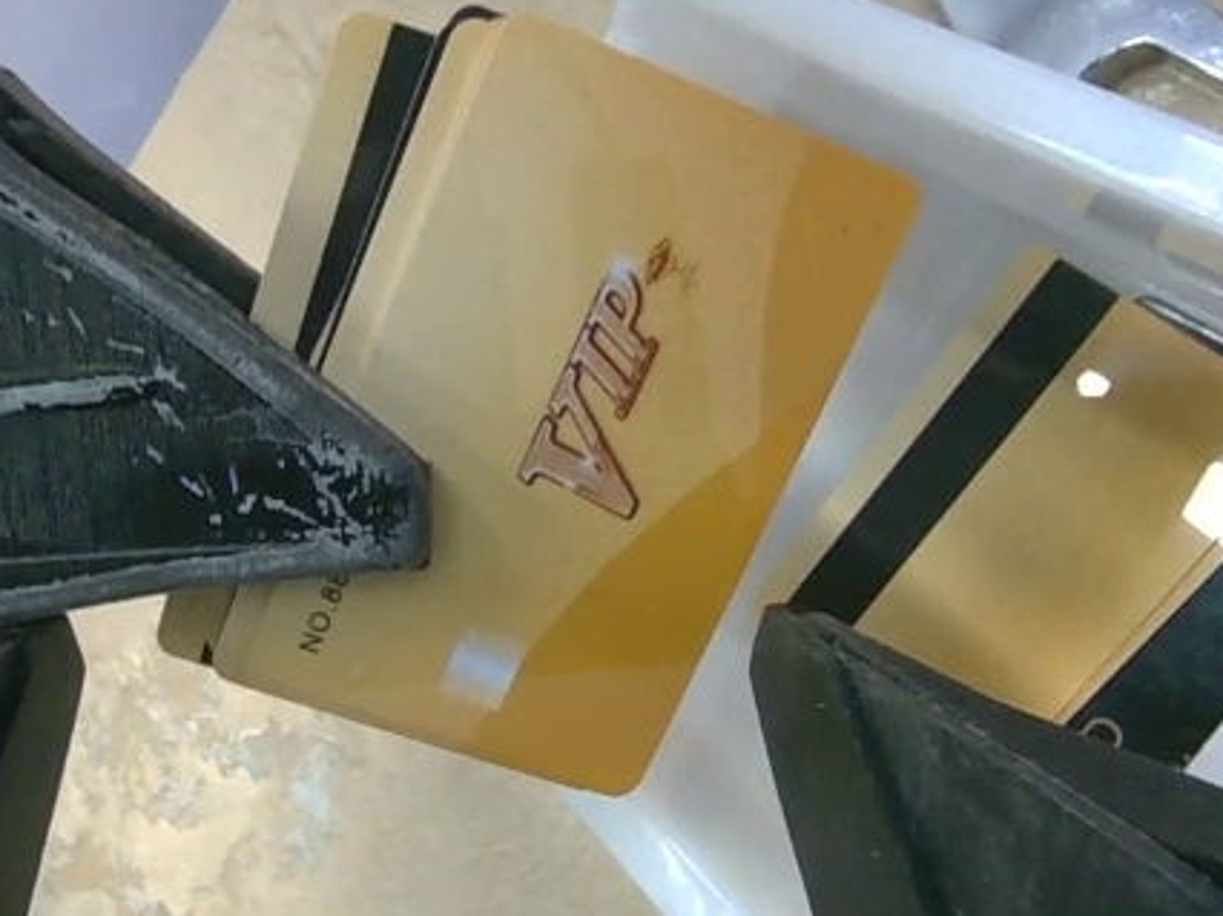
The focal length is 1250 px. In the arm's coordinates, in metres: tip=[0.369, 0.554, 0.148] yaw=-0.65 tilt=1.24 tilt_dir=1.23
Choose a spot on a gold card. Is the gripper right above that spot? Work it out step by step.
Gold card: at (635, 245)
Going straight down, the gripper lands at: (417, 591)
Offset right in the image ≈ 0.030 m
Offset up in the image ≈ 0.037 m
Image right, in the arm's axes = (cos(yaw), sin(yaw)) = (cos(-0.65), sin(-0.65)) = (0.796, -0.605)
Image up, in the arm's axes = (-sin(yaw), cos(yaw)) = (0.605, 0.796)
Move = offset right × image right + offset up × image up = 0.030 × (0.796, -0.605) + 0.037 × (0.605, 0.796) = (0.046, 0.011) m
Target = tip + move = (0.369, 0.554) + (0.046, 0.011) = (0.415, 0.565) m
Distance to move = √(0.046² + 0.011²) = 0.047 m
Lined up (within 0.02 m)? 0.047 ≥ 0.02, so no
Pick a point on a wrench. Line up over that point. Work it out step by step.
Wrench: at (1092, 24)
Going straight down, the gripper lands at: (417, 591)
Offset right in the image ≈ 0.059 m
Offset up in the image ≈ 0.108 m
Image right, in the arm's axes = (cos(yaw), sin(yaw)) = (cos(-0.65), sin(-0.65)) = (0.796, -0.605)
Image up, in the arm's axes = (-sin(yaw), cos(yaw)) = (0.605, 0.796)
Move = offset right × image right + offset up × image up = 0.059 × (0.796, -0.605) + 0.108 × (0.605, 0.796) = (0.112, 0.050) m
Target = tip + move = (0.369, 0.554) + (0.112, 0.050) = (0.481, 0.604) m
Distance to move = √(0.112² + 0.050²) = 0.123 m
Lined up to begin with (within 0.02 m)? 0.123 ≥ 0.02, so no
